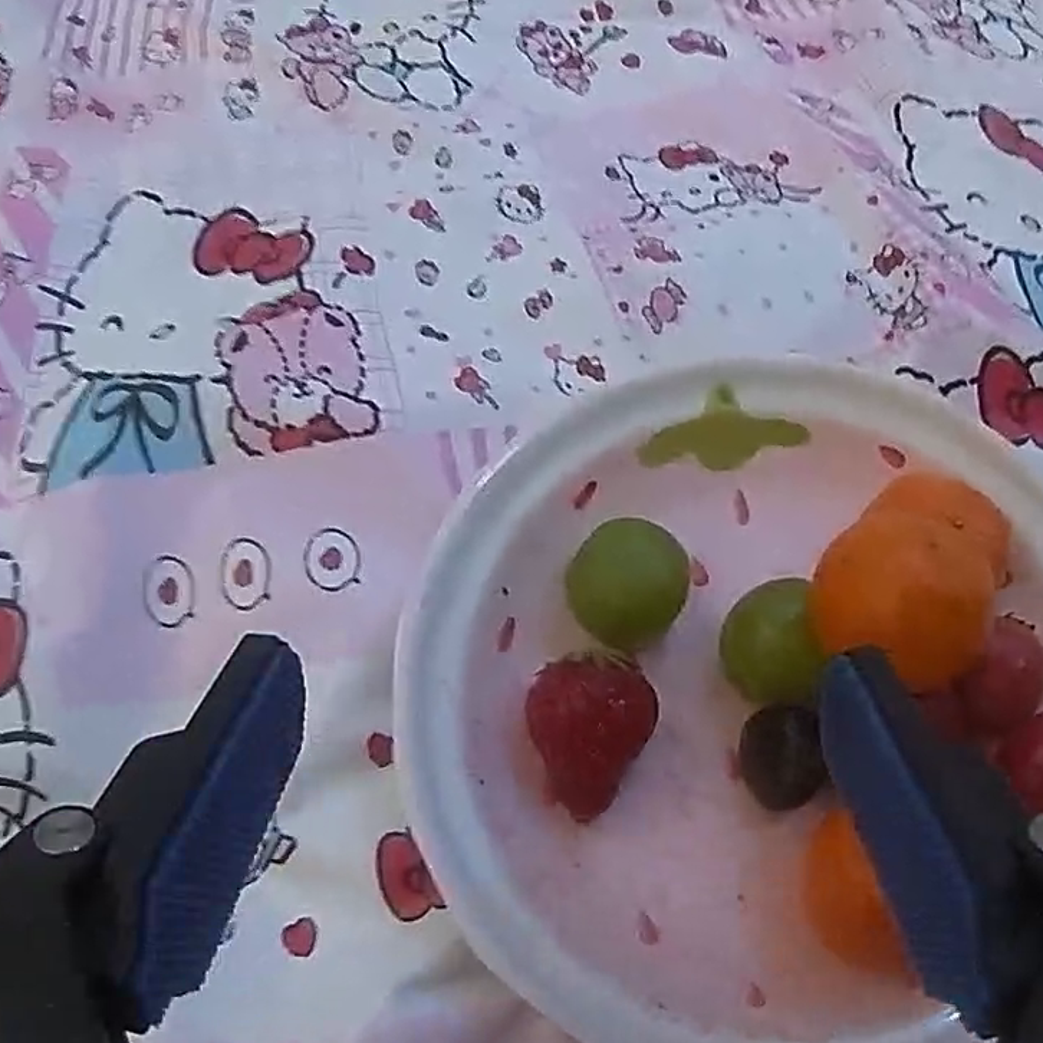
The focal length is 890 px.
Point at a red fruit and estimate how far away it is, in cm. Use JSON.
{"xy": [589, 711], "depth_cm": 19.1}
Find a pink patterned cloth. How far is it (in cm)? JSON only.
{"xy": [118, 336], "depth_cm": 25.5}
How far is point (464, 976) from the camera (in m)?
0.162
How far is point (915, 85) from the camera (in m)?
0.361
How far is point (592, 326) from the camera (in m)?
0.270
